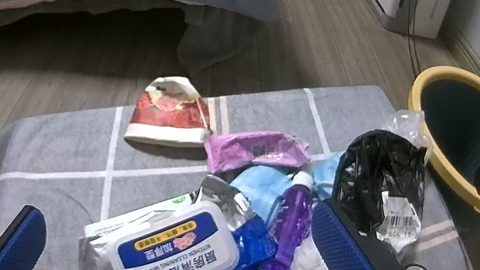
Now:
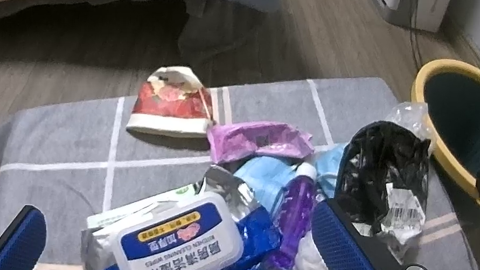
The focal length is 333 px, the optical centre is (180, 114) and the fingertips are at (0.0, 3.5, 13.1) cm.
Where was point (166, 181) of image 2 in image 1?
[164, 190]
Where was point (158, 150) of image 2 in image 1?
[156, 159]
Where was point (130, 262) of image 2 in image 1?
out of view
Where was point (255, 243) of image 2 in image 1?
[251, 251]
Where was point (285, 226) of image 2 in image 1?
[281, 234]
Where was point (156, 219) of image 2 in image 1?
[153, 228]
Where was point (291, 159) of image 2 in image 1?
[288, 168]
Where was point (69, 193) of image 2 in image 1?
[67, 201]
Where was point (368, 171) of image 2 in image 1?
[364, 180]
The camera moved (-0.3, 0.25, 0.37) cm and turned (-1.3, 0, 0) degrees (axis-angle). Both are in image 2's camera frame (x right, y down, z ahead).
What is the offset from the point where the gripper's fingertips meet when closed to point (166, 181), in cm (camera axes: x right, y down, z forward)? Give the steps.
Same point in image 1: (164, 190)
Lens distortion: small
With the camera's turn undone = (164, 190) rotated by (1.3, 0, 0) degrees = (164, 182)
Parallax in x = 164 - 166 = -2 px, too small to triangulate
Depth by eye ≈ 34.3 cm
Right of the camera ≈ -1.4 cm
Down from the camera ≈ 7.1 cm
From the fingertips = (right, down, depth) - fingertips = (-1.4, 7.1, 34.3) - (0.0, 3.5, 13.1) = (-1.4, 3.6, 21.2) cm
Between the fingers? no
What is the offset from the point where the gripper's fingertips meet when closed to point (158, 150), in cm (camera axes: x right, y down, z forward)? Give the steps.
Same point in image 1: (156, 159)
Lens distortion: small
With the camera's turn undone = (156, 159) rotated by (1.3, 0, 0) degrees = (156, 151)
Parallax in x = 156 - 158 = -2 px, too small to triangulate
Depth by eye ≈ 36.9 cm
Right of the camera = (x - centre x) × depth / focal length = (158 - 180) × 36.9 / 333 = -2.4 cm
Down from the camera = (y - centre y) × depth / focal length = (150 - 114) × 36.9 / 333 = 4.0 cm
From the fingertips = (right, down, depth) - fingertips = (-2.4, 4.0, 36.9) - (0.0, 3.5, 13.1) = (-2.4, 0.5, 23.8) cm
Between the fingers? no
